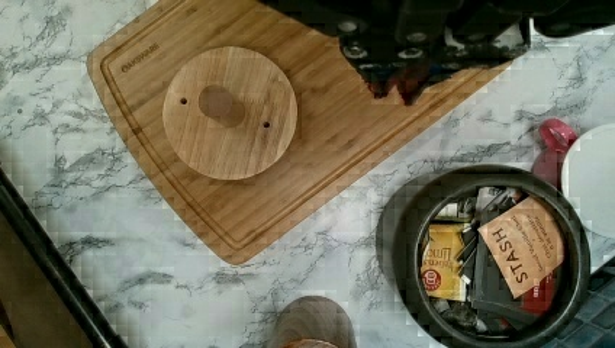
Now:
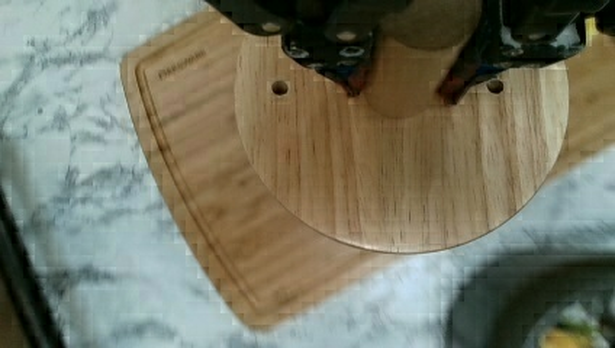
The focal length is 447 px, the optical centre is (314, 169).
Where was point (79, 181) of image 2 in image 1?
[67, 167]
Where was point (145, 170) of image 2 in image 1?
[123, 150]
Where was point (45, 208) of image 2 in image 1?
[42, 192]
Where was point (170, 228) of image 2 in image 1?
[153, 195]
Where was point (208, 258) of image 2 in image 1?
[189, 215]
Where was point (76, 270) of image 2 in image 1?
[78, 243]
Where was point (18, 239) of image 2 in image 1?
[33, 220]
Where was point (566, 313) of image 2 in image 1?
[445, 209]
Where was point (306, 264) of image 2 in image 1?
[267, 208]
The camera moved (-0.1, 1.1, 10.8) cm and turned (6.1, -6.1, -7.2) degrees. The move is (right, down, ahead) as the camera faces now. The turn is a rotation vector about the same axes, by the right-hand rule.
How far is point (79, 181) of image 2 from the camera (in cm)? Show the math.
Match in image 1: (67, 167)
Lens distortion: small
With the camera's turn undone = (67, 167) rotated by (-6.1, 6.1, 7.2) degrees = (125, 187)
Parallax in x = 125 − 79 = 46 px
Pixels from centre = 125 − 314 = -189 px
Depth = (focal length × move right − pixels from centre × move ahead) / parallax = (447 × (-0.1) − (-189) × 10.8) / 46 = (-44.7 − (-2041.2)) / 46 = 1996.5 / 46 = 43.4 cm
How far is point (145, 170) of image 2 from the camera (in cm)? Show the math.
Match in image 1: (123, 150)
Lens distortion: small
With the camera's turn undone = (123, 150) rotated by (-6.1, 6.1, 7.2) degrees = (178, 177)
Parallax in x = 178 − 145 = 33 px
Pixels from centre = 178 − 314 = -136 px
Depth = (focal length × move right − pixels from centre × move ahead) / parallax = (447 × (-0.1) − (-136) × 10.8) / 33 = (-44.7 − (-1468.8)) / 33 = 1424.1 / 33 = 43.2 cm
